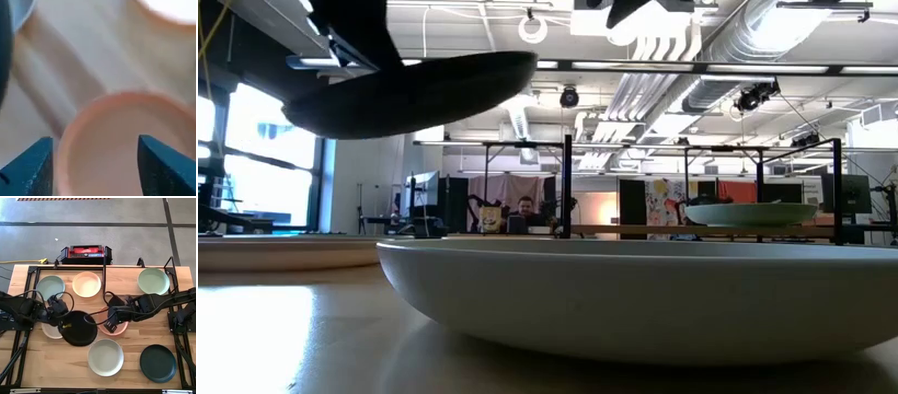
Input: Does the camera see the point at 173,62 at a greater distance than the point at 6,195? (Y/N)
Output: Y
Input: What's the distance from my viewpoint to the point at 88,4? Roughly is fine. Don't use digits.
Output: four hundred eleven millimetres
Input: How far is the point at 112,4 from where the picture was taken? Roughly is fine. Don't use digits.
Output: four hundred twelve millimetres
